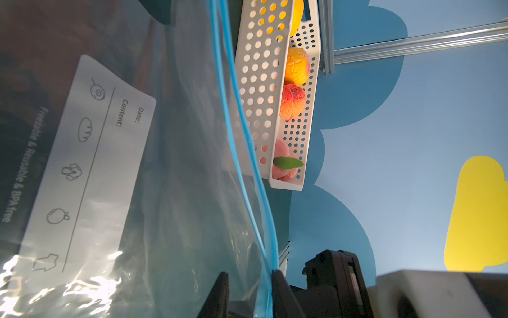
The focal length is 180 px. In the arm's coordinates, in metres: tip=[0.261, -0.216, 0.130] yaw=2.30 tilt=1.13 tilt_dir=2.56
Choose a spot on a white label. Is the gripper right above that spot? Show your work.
White label: at (71, 240)
Where the gripper would land: (128, 226)
Gap right in the image ~ -0.033 m
Gap up in the image ~ 0.007 m, after correcting for the viewing angle (in raw pixels, the point is below the landing spot)
Image right, in the arm's axes = (cos(yaw), sin(yaw)) = (cos(2.30), sin(2.30)) = (-0.666, 0.746)
Image up, in the arm's axes = (-sin(yaw), cos(yaw)) = (-0.746, -0.666)
Move = gap right * image right + gap up * image up = -0.033 * (-0.666, 0.746) + 0.007 * (-0.746, -0.666) = (0.017, -0.029) m
Goal = tip + move = (0.261, -0.216) + (0.017, -0.029) = (0.278, -0.245) m
Length of the move = sqrt(0.017**2 + (-0.029)**2) = 0.034 m
Lined up (within 0.02 m)? 0.034 >= 0.02, so no
